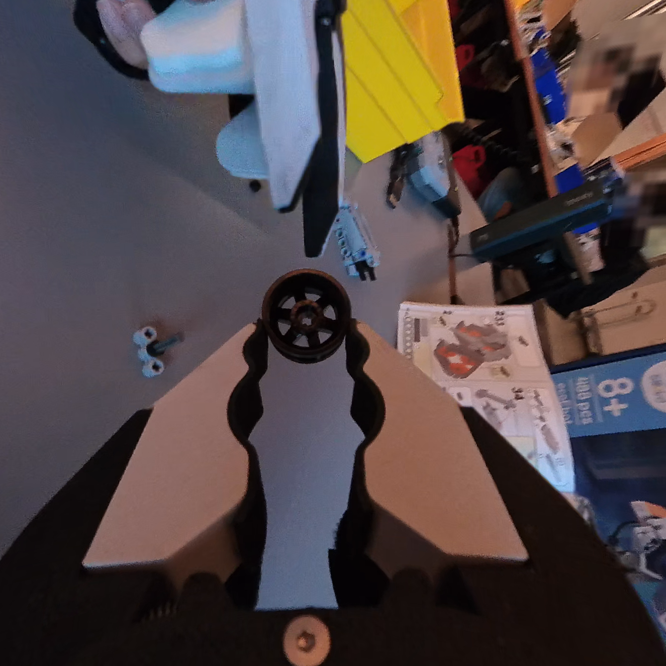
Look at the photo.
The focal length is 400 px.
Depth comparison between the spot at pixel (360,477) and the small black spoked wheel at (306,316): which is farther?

the small black spoked wheel at (306,316)

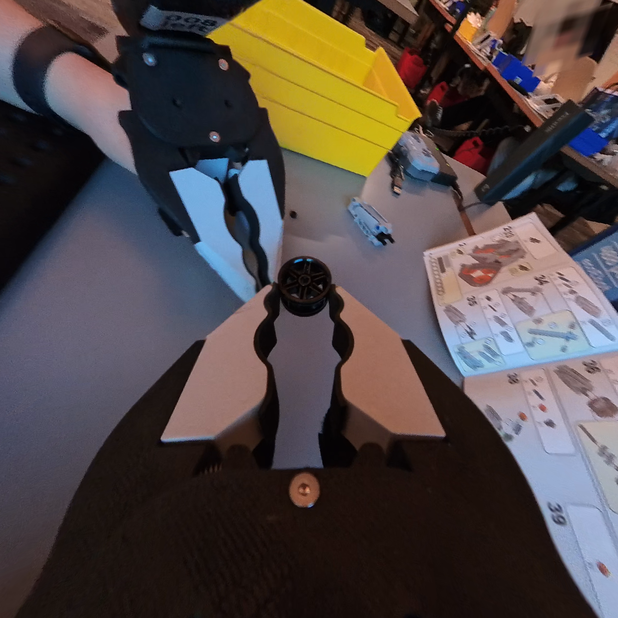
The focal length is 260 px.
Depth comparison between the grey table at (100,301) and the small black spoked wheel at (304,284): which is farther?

the grey table

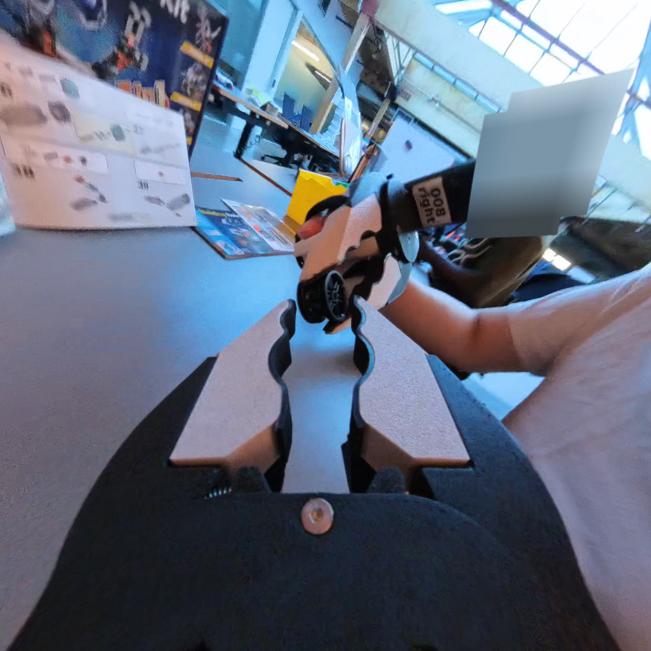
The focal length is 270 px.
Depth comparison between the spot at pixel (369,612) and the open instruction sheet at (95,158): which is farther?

the open instruction sheet at (95,158)

